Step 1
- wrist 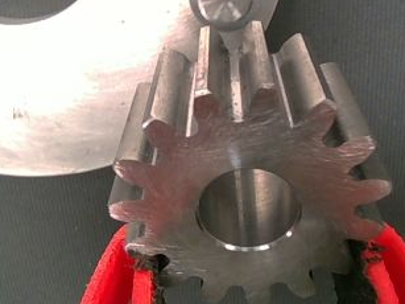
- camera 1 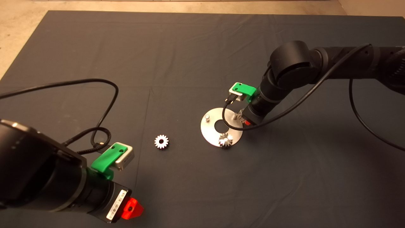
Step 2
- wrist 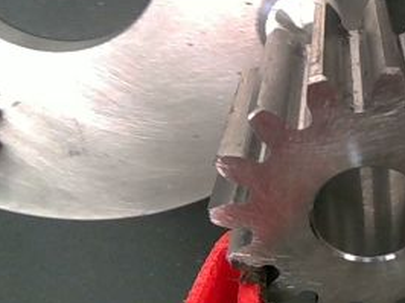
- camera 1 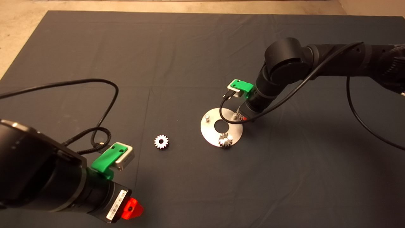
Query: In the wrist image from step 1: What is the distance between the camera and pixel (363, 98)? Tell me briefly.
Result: That's 14.1cm.
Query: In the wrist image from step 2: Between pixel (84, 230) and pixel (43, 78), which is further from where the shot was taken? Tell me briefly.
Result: It would be pixel (84, 230).
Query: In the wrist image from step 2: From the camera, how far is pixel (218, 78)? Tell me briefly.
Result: Somewhere near 13.0cm.
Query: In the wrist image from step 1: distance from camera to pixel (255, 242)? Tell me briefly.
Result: The depth is 8.1cm.
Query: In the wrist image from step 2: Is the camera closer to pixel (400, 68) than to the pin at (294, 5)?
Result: yep
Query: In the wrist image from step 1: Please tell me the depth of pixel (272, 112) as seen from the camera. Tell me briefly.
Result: 6.8cm.
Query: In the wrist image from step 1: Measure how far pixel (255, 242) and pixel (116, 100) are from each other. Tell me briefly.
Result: They're about 6.7cm apart.
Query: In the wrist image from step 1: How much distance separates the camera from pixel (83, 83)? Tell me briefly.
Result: The depth is 13.2cm.
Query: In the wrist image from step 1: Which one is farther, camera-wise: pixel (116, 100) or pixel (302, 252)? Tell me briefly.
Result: Pixel (116, 100) is further.
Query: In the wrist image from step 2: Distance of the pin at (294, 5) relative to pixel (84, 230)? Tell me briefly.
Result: ~8.7cm
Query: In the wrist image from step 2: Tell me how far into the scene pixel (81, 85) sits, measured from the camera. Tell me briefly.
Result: The depth is 13.6cm.
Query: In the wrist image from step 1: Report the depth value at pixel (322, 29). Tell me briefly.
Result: The camera is 13.2cm from pixel (322, 29).
